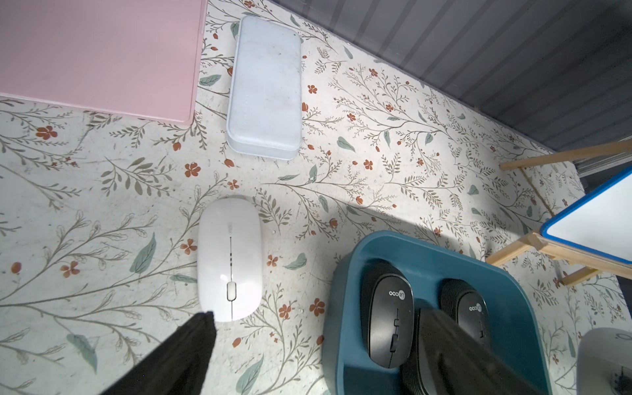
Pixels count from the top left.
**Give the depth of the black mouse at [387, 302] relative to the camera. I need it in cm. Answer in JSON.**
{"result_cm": 23.8}

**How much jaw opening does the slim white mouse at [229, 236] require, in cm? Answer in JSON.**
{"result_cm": 5.7}

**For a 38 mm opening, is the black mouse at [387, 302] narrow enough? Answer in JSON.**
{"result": false}

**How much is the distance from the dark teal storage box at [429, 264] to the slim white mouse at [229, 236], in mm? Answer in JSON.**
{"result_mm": 235}

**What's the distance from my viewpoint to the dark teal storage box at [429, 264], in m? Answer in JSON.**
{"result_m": 0.275}

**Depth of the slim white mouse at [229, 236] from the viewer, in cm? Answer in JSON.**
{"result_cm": 20.6}

